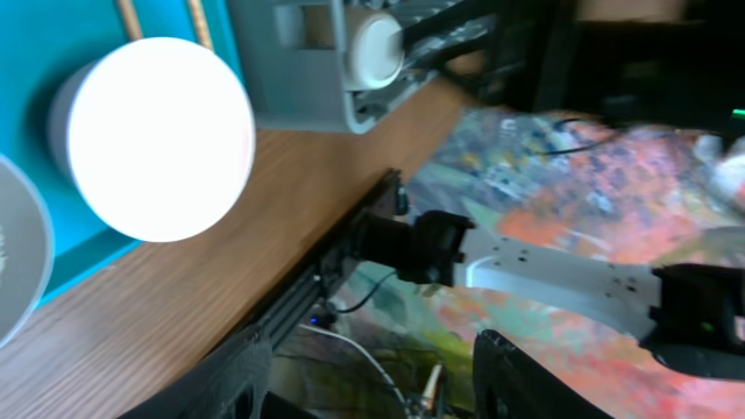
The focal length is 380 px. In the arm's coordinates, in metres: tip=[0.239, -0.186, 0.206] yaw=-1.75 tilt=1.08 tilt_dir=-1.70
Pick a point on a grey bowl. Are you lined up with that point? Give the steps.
Grey bowl: at (27, 248)
Going straight down, the gripper lands at: (26, 205)
Gap right in the picture ≈ -0.005 m
Gap up in the picture ≈ -0.020 m
Picture right, in the arm's axes = (cos(yaw), sin(yaw)) = (cos(-1.75), sin(-1.75)) = (-0.178, -0.984)
Picture up, in the arm's axes = (-sin(yaw), cos(yaw)) = (0.984, -0.178)
Move = gap right × picture right + gap up × picture up = -0.005 × (-0.178, -0.984) + (-0.020) × (0.984, -0.178) = (-0.019, 0.008) m
New position = tip + move = (0.239, -0.186) + (-0.019, 0.008) = (0.220, -0.178) m
Distance to move = √((-0.019)² + 0.008²) = 0.021 m
Lined up (within 0.02 m)? 0.021 ≥ 0.02, so no
